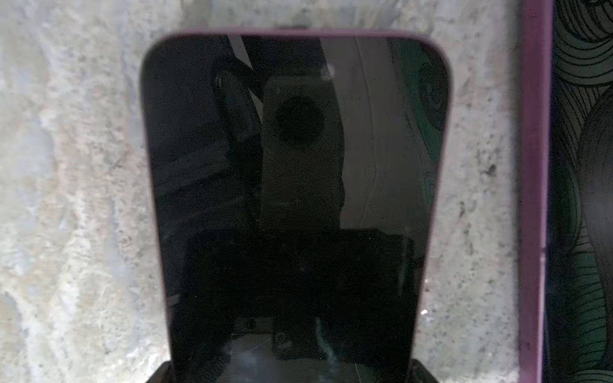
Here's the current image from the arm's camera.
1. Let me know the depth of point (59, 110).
Around 3.0 inches
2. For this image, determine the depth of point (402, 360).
Around 3.3 inches
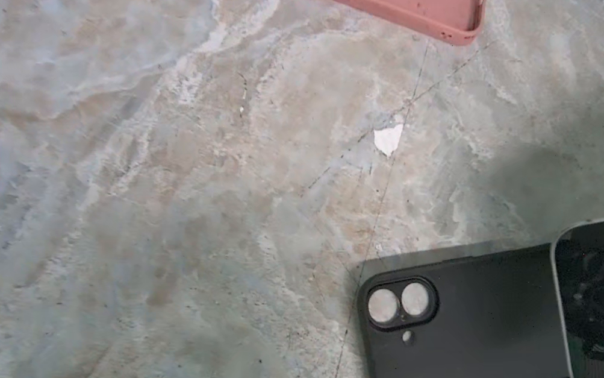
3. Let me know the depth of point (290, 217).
Around 8.1 inches
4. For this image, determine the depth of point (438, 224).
Around 8.4 inches
